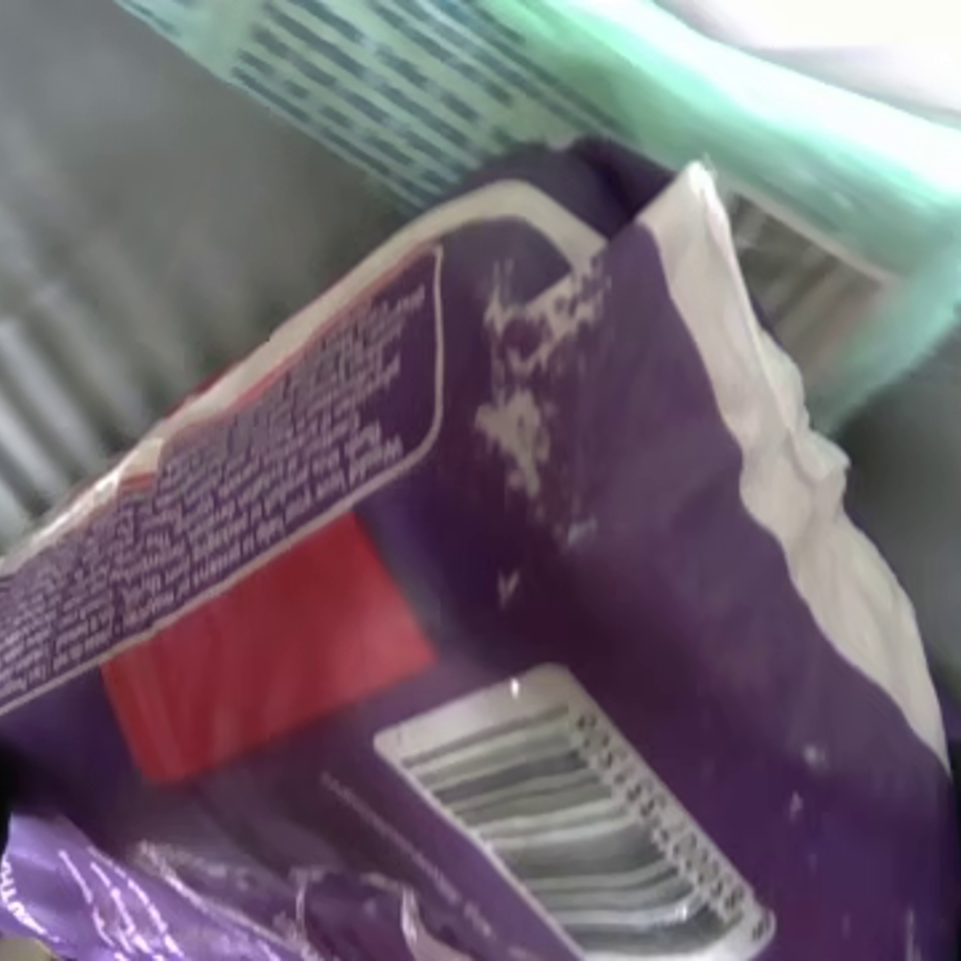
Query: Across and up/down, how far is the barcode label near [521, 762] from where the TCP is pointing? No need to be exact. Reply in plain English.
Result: The horizontal and vertical correction to target the barcode label near [521, 762] is 1cm to the right and 2cm up.
